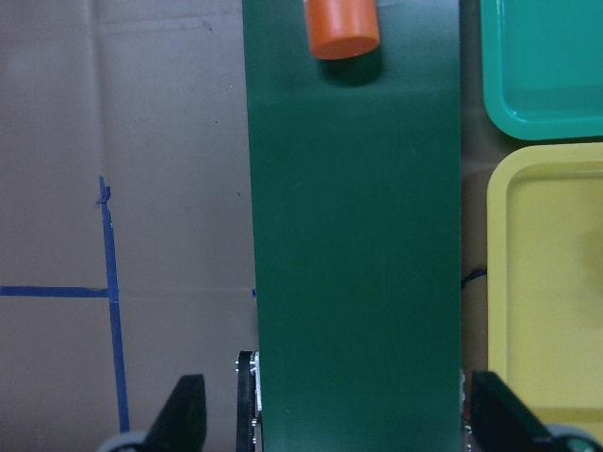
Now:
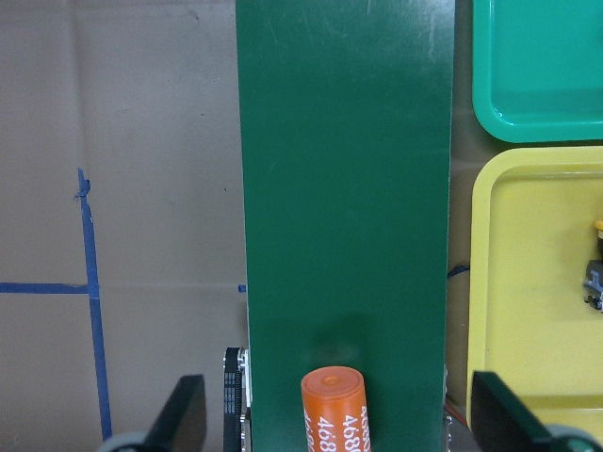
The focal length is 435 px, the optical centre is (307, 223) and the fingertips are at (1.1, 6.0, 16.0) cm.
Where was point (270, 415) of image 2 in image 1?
[281, 420]
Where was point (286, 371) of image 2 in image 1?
[296, 376]
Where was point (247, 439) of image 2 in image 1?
[258, 443]
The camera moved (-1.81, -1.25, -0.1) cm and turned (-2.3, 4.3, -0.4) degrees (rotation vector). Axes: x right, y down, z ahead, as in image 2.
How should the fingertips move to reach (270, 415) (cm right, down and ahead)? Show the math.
In image 1: (281, 420)
Lens distortion: small
Corrected for the turn = (281, 420) rotated by (2.3, -4.3, 0.4) degrees = (247, 400)
Disparity in x = 247 - 270 = -23 px
Pixels from centre = 247 - 307 = -60 px
Depth = (focal length * move right - pixels from centre * move ahead) / disparity = (435 * (-1.81) - (-60) * (-0.1)) / (-23) = (-787.35 - 6) / (-23) = -793.35 / (-23) = 34.5 cm
Right of the camera = (x - centre x) * depth / focal length = (270 - 307) * 34.5 / 435 = -2.9 cm
Down from the camera = (y - centre y) * depth / focal length = (415 - 223) * 34.5 / 435 = 15.2 cm
Offset = (right, down, depth) - fingertips = (-2.9, 15.2, 34.5) - (1.1, 6.0, 16.0) = (-4.0, 9.2, 18.5) cm
Would closing now pinch that exact spot? no
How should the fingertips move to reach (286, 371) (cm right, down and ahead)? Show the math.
In image 1: (296, 376)
Lens distortion: small
Corrected for the turn = (296, 376) rotated by (2.3, -4.3, 0.4) degrees = (263, 357)
Disparity in x = 263 - 286 = -23 px
Pixels from centre = 263 - 307 = -44 px
Depth = (focal length * move right - pixels from centre * move ahead) / disparity = (435 * (-1.81) - (-44) * (-0.1)) / (-23) = (-787.35 - 4.4) / (-23) = -791.75 / (-23) = 34.4 cm
Right of the camera = (x - centre x) * depth / focal length = (286 - 307) * 34.4 / 435 = -1.7 cm
Down from the camera = (y - centre y) * depth / focal length = (371 - 223) * 34.4 / 435 = 11.7 cm
Offset = (right, down, depth) - fingertips = (-1.7, 11.7, 34.4) - (1.1, 6.0, 16.0) = (-2.8, 5.7, 18.4) cm
Would closing now pinch that exact spot? no
